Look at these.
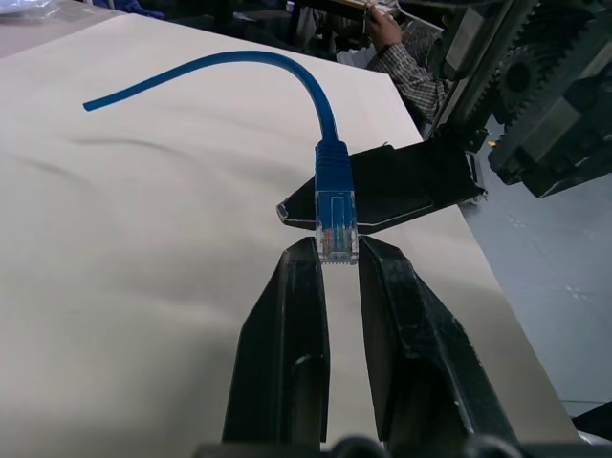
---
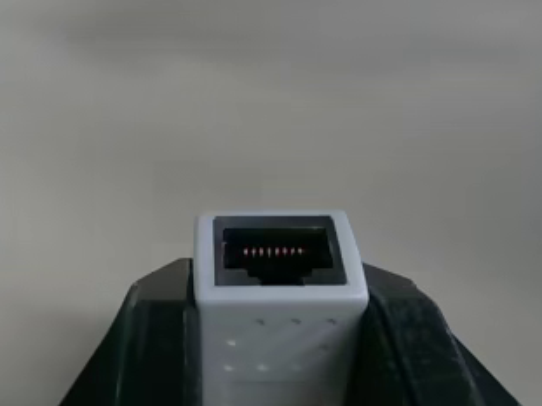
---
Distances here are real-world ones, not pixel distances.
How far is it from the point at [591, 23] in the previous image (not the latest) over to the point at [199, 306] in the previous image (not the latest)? about 15.6 centimeters
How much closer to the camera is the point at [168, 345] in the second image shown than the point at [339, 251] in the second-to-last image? 2.5 centimeters
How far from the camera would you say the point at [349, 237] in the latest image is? about 8.5 centimeters
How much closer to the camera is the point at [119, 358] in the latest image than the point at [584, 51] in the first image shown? 2.2 centimeters
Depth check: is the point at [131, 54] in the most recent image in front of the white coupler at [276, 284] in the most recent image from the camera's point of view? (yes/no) no
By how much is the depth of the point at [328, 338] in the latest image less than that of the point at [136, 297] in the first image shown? 7.5 centimeters
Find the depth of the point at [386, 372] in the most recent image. about 7.0 centimeters
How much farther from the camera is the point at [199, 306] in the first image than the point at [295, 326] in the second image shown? 7.9 centimeters
